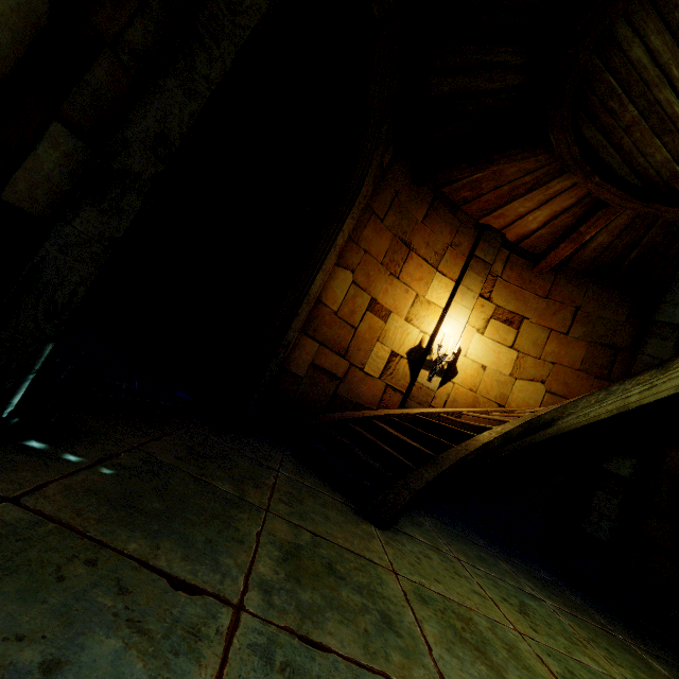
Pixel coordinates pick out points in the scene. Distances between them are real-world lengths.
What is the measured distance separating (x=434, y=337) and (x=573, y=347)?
9.25 ft

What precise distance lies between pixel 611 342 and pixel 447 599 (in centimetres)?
635

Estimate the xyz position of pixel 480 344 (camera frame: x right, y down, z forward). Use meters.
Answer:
(2.95, 0.10, 7.12)

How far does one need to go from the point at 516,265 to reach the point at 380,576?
691cm

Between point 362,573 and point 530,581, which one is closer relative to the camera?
point 362,573

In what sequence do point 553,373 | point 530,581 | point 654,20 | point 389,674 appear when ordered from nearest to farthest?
point 389,674
point 654,20
point 530,581
point 553,373

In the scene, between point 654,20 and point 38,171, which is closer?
point 38,171

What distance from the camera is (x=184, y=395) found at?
17.1ft

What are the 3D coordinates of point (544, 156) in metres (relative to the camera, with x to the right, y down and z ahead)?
(3.15, -2.81, 5.21)

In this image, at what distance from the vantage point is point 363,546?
2.87 meters

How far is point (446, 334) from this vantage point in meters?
6.69

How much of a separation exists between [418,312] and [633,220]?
3.74 meters

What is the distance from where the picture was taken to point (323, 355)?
5961mm

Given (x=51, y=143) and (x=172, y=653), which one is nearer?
(x=172, y=653)

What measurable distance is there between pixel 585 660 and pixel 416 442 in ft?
9.09

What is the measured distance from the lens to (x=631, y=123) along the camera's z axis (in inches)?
158

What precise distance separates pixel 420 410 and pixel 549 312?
351cm

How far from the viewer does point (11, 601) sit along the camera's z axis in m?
1.09

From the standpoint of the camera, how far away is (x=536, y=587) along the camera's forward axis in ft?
14.0

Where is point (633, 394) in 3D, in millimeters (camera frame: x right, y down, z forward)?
(3648, 677, 4207)

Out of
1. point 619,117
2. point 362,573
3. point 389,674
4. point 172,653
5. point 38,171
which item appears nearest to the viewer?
point 172,653

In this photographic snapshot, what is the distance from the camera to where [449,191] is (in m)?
6.89

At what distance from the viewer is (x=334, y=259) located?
5453 millimetres
